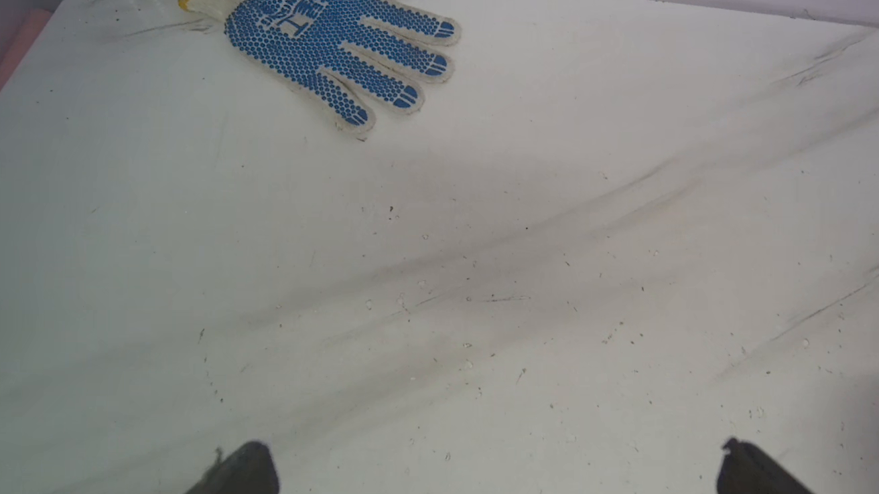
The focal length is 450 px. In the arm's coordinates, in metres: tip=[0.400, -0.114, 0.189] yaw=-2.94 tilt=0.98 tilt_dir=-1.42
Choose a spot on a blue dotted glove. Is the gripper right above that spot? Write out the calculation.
Blue dotted glove: at (325, 25)
Where the gripper would land: (484, 477)
Gap right in the picture ≈ -0.134 m
Gap up in the picture ≈ 0.300 m
Picture right, in the arm's axes = (cos(yaw), sin(yaw)) = (cos(-2.94), sin(-2.94)) = (-0.980, -0.200)
Picture up, in the arm's axes = (-sin(yaw), cos(yaw)) = (0.200, -0.980)
Move = gap right * picture right + gap up * picture up = -0.134 * (-0.980, -0.200) + 0.300 * (0.200, -0.980) = (0.191, -0.267) m
New position = tip + move = (0.400, -0.114) + (0.191, -0.267) = (0.591, -0.381) m
Distance to move = sqrt(0.191^2 + (-0.267)^2) = 0.328 m
Lined up (within 0.02 m)? 0.328 >= 0.02, so no
